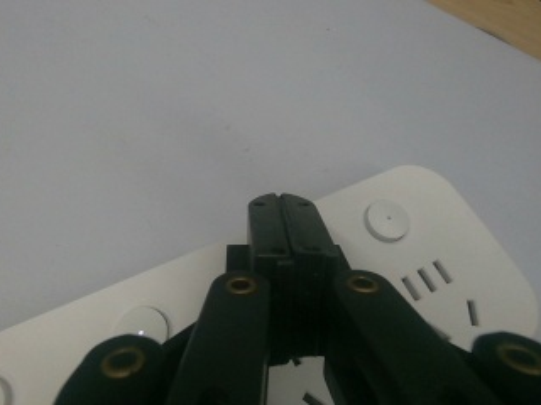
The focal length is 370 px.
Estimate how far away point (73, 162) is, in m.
0.158
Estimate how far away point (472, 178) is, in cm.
17.0
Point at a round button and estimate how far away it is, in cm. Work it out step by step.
Pixel: (387, 221)
Opposite edges: (364, 221), (408, 221)
Size in the image = 408 - 364 = 44 px
Actual size ≈ 1.5 cm
Depth = focal length × actual size / size in the image = 370 × 1.5 / 44 = 12.6 cm
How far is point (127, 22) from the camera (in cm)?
19.8
